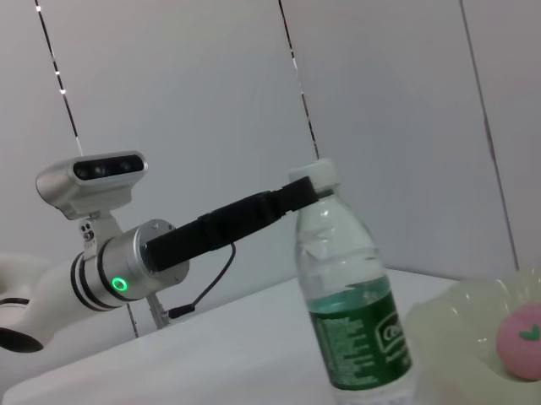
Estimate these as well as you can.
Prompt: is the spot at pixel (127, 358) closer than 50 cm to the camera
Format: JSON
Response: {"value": false}

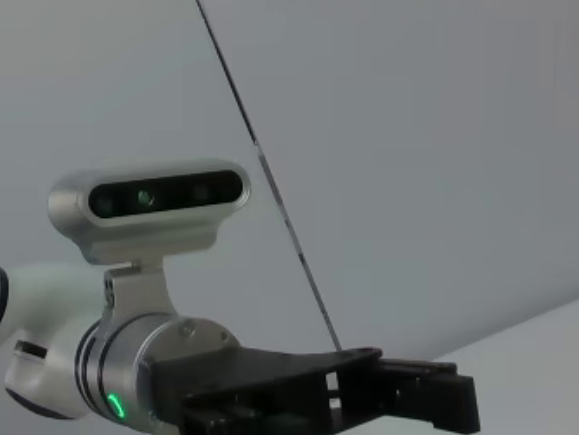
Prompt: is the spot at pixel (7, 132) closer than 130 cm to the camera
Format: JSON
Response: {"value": true}

